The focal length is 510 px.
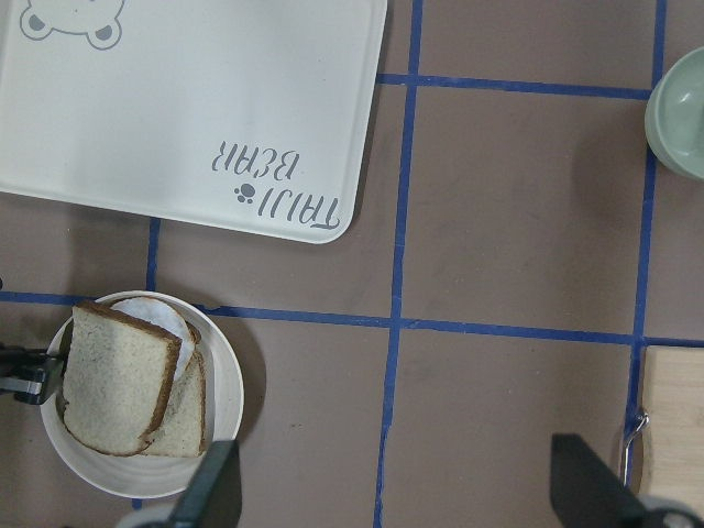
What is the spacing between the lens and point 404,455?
0.506m

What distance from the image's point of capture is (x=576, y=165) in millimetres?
497

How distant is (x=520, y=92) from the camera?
0.497 m

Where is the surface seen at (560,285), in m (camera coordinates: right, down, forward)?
(0.198, 0.024, 0.499)

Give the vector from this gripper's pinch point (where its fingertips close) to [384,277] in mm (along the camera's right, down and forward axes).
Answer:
(15, -43, 344)

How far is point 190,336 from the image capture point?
0.487 meters

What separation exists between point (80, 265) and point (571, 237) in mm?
490

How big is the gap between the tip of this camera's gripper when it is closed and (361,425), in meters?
0.362

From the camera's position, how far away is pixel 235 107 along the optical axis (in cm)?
50.2

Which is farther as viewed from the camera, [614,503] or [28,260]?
[28,260]

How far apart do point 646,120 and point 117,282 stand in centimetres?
53.1

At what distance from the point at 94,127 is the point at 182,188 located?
10.8 centimetres

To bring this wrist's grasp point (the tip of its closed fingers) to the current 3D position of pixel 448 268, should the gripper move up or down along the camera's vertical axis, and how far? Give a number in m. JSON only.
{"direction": "up", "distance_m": 0.052}

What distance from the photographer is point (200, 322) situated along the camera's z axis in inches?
19.55

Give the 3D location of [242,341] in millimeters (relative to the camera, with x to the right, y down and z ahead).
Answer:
(-116, 81, 509)

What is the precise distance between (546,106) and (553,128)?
23 mm

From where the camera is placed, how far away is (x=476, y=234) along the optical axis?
500 mm

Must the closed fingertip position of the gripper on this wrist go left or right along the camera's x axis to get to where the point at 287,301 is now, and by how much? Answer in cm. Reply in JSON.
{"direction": "left", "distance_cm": 8.1}

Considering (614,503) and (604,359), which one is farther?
(604,359)

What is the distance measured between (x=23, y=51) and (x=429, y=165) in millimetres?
422

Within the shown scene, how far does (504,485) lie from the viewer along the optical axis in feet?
1.654

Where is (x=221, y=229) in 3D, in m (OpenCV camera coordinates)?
(-0.136, -0.031, 0.507)

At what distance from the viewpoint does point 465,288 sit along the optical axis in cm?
50.2

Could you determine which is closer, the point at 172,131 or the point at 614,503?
the point at 614,503

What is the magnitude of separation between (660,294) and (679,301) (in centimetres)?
2.0
